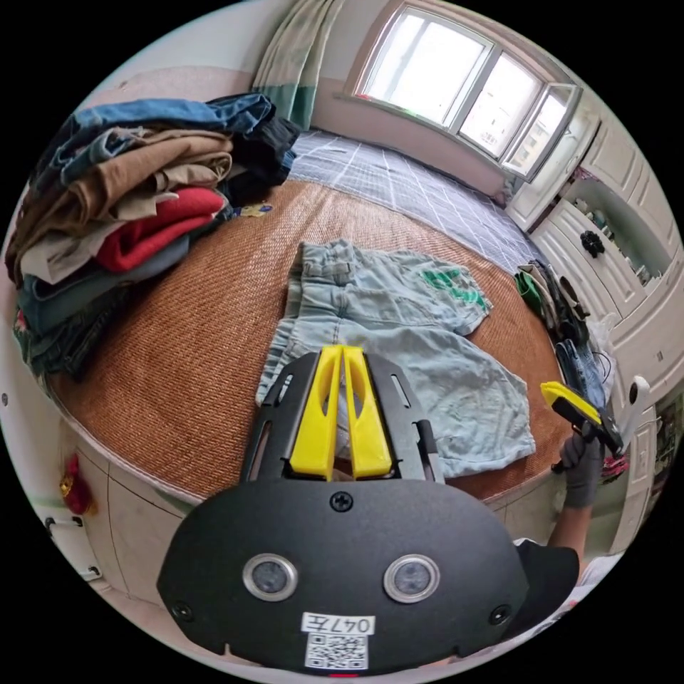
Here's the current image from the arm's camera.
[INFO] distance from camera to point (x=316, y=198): 48.3 in
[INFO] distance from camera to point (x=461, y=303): 42.3 in
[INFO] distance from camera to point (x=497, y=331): 45.4 in
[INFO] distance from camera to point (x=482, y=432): 28.5 in
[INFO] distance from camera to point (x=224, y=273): 27.1 in
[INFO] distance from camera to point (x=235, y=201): 38.1 in
